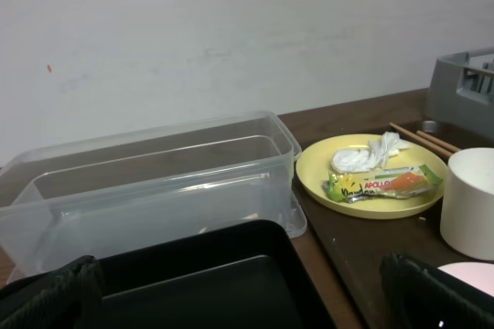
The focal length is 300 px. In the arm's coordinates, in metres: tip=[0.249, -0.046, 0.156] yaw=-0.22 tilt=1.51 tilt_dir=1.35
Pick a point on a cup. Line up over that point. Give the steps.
Cup: at (486, 204)
Where the gripper would land: below the image
Error right in the image ≈ 0.188 m
Error up in the image ≈ 0.119 m
Image right, in the arm's axes = (cos(yaw), sin(yaw)) = (cos(-0.22), sin(-0.22)) = (0.976, -0.218)
Image up, in the arm's axes = (-sin(yaw), cos(yaw)) = (0.218, 0.976)
Move = error right × image right + error up × image up = 0.188 × (0.976, -0.218) + 0.119 × (0.218, 0.976) = (0.209, 0.075) m
New position = tip + move = (0.249, -0.046) + (0.209, 0.075) = (0.458, 0.029) m
Distance to move = √(0.209² + 0.075²) = 0.222 m
Lined up before moving (within 0.02 m)? 0.222 ≥ 0.02, so no
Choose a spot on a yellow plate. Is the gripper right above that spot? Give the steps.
Yellow plate: at (381, 208)
Where the gripper would land: below the image
Error right in the image ≈ 0.153 m
Error up in the image ≈ 0.207 m
Image right, in the arm's axes = (cos(yaw), sin(yaw)) = (cos(-0.22), sin(-0.22)) = (0.976, -0.218)
Image up, in the arm's axes = (-sin(yaw), cos(yaw)) = (0.218, 0.976)
Move = error right × image right + error up × image up = 0.153 × (0.976, -0.218) + 0.207 × (0.218, 0.976) = (0.194, 0.169) m
New position = tip + move = (0.249, -0.046) + (0.194, 0.169) = (0.443, 0.123) m
Distance to move = √(0.194² + 0.169²) = 0.257 m
Lined up (within 0.02 m)? 0.257 ≥ 0.02, so no
